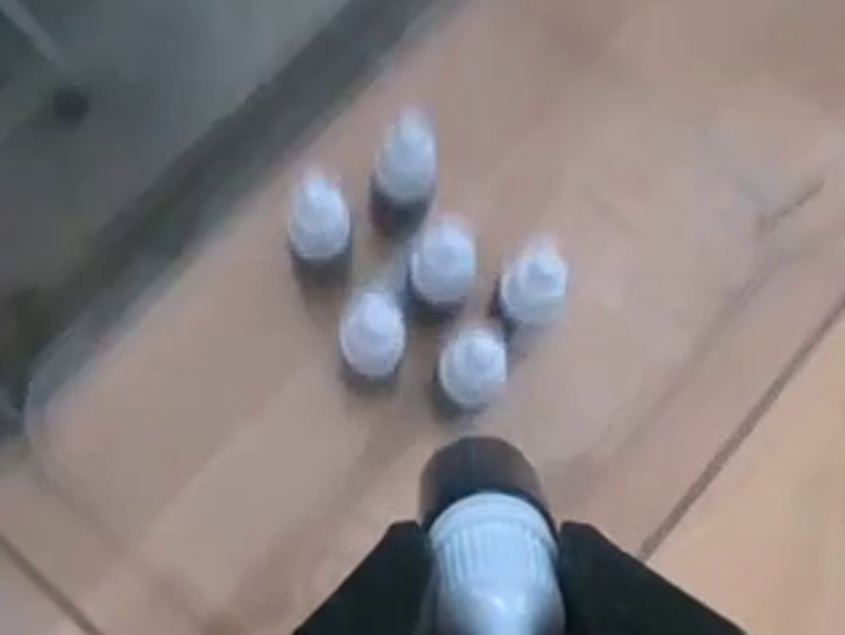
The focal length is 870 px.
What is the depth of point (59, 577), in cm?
24.8
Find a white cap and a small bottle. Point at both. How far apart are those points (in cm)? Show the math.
White cap: at (475, 356), depth ~ 22.8 cm
Small bottle: at (403, 172), depth ~ 25.0 cm
Difference in the image plane ~ 5.8 cm
Depth difference = 25.0 - 22.8 = 2.2 cm
Total distance = sqrt(difference in the image plane**2 + depth difference**2) = sqrt(5.8**2 + 2.2**2) = 6.2 cm
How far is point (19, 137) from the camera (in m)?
0.276
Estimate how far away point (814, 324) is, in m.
0.277
